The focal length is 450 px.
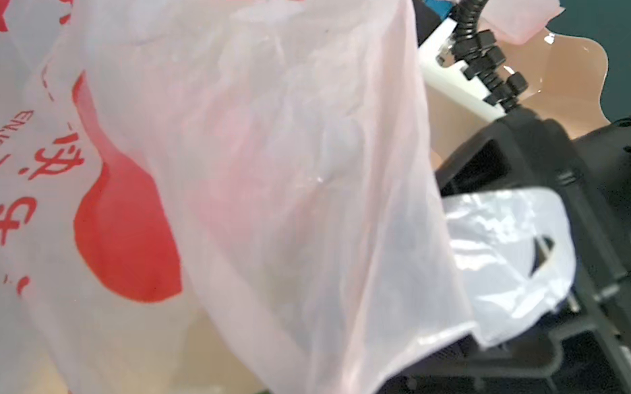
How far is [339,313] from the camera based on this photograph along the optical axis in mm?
89

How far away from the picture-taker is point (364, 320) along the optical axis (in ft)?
0.29

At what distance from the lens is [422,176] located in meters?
0.10

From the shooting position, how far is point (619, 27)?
1.703ft
